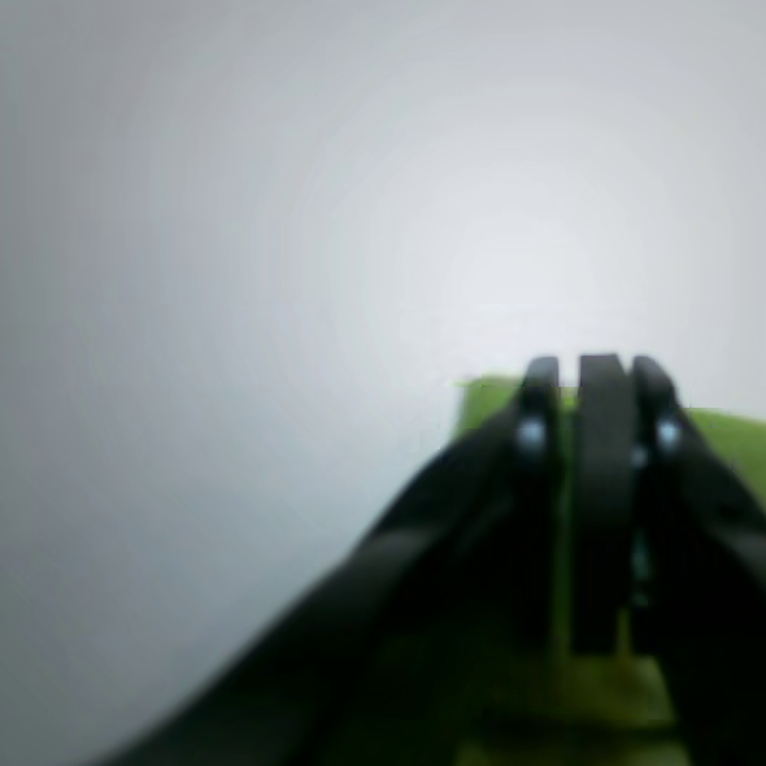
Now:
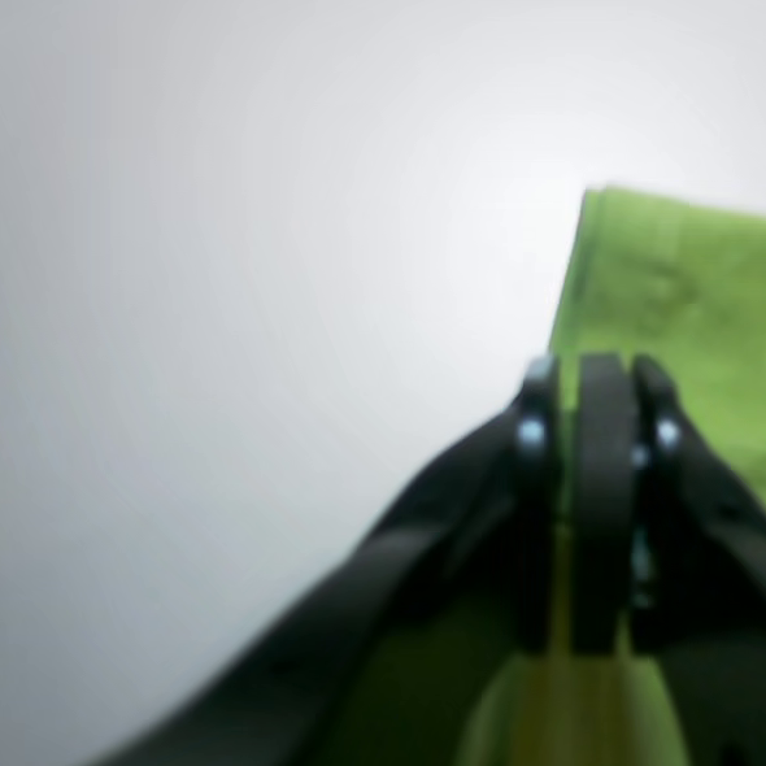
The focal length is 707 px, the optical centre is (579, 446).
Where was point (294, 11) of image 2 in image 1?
[169, 144]
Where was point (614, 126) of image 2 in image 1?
[516, 295]
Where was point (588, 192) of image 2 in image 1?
[482, 375]
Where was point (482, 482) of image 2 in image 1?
on the gripper
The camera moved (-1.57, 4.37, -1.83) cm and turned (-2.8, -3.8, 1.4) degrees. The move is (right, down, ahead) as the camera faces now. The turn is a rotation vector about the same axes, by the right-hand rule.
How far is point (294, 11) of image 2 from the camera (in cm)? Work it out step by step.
Match in image 1: (169, 144)
Lens distortion: small
With the camera's turn undone = (169, 144) rotated by (2.8, 3.8, -1.4) degrees = (214, 124)
Shift in y = 124 - 11 = 113 px
Pixels from centre = 124 - 446 = -322 px
Depth = (focal length * move down - pixels from centre * move ahead) / shift = (707 * 4.37 - (-322) * (-1.83)) / 113 = (3089.59 - 589.26) / 113 = 2500.33 / 113 = 22.1 cm
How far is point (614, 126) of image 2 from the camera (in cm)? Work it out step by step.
Match in image 1: (516, 295)
Lens distortion: small
With the camera's turn undone = (516, 295) rotated by (2.8, 3.8, -1.4) degrees = (558, 260)
Shift in y = 260 - 126 = 134 px
Pixels from centre = 260 - 446 = -186 px
Depth = (focal length * move down - pixels from centre * move ahead) / shift = (707 * 4.37 - (-186) * (-1.83)) / 134 = (3089.59 - 340.38) / 134 = 2749.21 / 134 = 20.5 cm
